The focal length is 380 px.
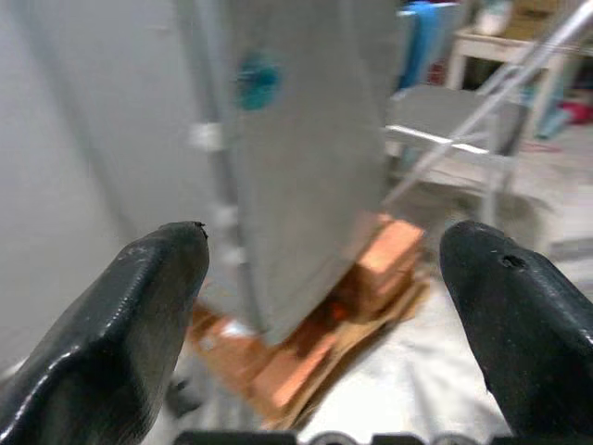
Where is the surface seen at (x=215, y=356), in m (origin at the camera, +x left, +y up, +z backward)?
(0.190, -0.299, -0.829)

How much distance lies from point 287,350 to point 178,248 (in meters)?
0.814

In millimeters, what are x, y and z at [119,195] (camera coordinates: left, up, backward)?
(373, 53, -773)

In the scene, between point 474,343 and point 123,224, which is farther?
point 123,224

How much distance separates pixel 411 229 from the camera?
96.2cm

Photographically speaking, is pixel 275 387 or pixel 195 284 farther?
pixel 275 387

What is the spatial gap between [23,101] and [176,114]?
1.267ft

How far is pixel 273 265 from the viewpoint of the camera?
587 mm

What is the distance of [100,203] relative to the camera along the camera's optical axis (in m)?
0.833

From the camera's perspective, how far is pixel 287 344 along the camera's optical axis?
2.804 ft

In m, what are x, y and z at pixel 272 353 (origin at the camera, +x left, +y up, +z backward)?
(0.063, -0.292, -0.827)

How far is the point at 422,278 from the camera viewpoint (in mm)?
1053

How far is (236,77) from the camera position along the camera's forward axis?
394mm

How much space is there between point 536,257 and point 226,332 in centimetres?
73.5

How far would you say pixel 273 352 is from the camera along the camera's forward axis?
830mm

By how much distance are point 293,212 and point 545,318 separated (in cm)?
51.8

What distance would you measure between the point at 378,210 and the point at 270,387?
1.510ft

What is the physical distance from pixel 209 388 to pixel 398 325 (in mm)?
483

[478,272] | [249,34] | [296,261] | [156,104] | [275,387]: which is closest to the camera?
[478,272]

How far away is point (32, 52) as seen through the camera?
2.077 feet

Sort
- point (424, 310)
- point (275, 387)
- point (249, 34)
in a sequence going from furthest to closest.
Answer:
point (424, 310), point (275, 387), point (249, 34)

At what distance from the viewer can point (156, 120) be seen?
1.648 ft
